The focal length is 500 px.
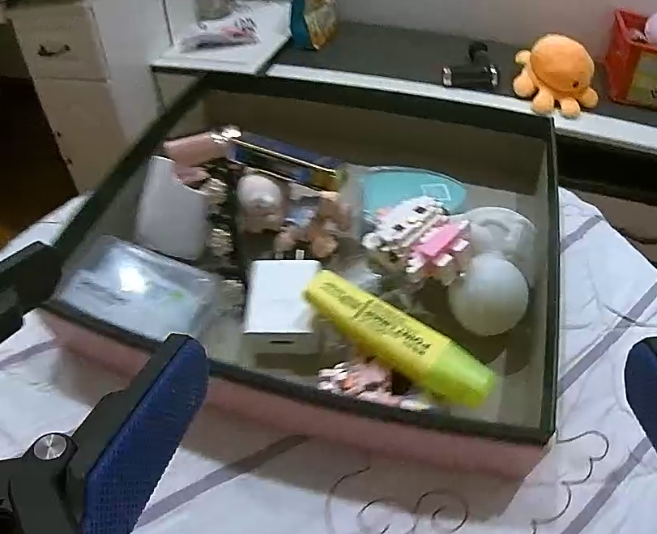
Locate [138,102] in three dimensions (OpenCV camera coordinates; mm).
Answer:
(-464, -372, 1088)

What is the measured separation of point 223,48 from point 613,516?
45.51 inches

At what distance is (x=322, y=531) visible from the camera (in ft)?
0.69

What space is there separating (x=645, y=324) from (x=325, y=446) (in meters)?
0.20

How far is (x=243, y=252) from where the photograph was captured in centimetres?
29.1

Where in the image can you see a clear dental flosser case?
[140,285]

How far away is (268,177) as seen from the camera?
30.4cm

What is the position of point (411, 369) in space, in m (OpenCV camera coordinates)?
(0.036, 0.047, 0.219)

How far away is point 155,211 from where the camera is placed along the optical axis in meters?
0.28

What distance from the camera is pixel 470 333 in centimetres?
26.6

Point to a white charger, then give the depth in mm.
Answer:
(282, 297), 266 mm

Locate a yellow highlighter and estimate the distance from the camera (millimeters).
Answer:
(399,326), 229 millimeters

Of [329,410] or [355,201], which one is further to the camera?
[355,201]

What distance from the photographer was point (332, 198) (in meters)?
0.28

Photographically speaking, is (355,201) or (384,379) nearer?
(384,379)

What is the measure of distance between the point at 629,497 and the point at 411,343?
13.7 cm

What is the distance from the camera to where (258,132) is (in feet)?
1.26

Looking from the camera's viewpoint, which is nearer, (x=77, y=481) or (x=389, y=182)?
(x=77, y=481)

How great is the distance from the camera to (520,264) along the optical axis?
24.7 cm

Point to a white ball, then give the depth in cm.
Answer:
(492, 293), 23.5 cm

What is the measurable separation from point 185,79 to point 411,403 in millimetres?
1048
